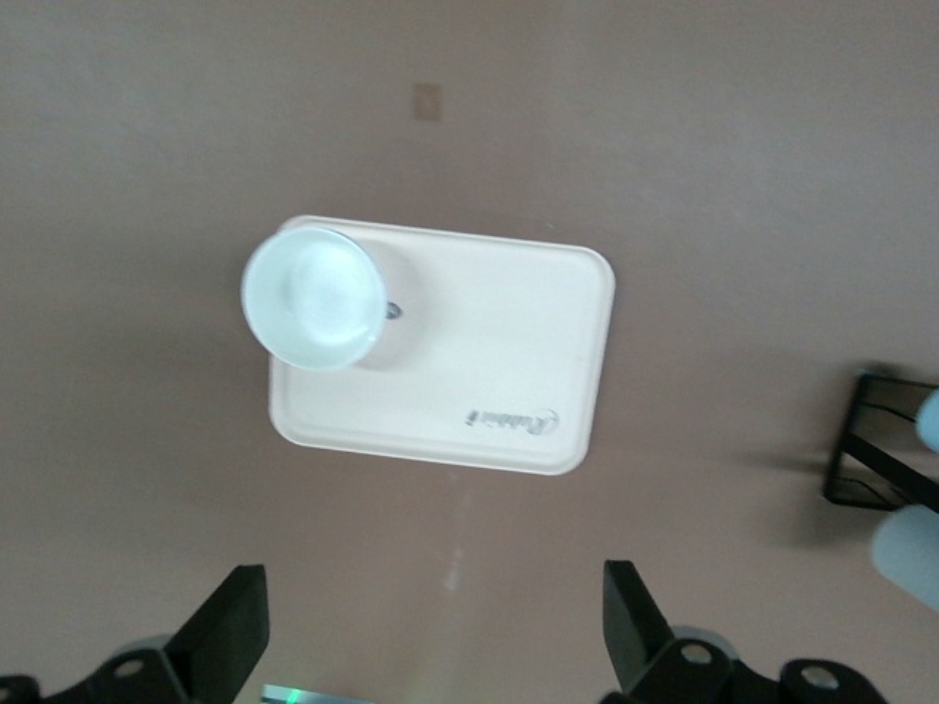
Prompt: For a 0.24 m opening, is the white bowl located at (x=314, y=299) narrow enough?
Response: yes

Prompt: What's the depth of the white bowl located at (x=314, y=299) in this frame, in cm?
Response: 51.2

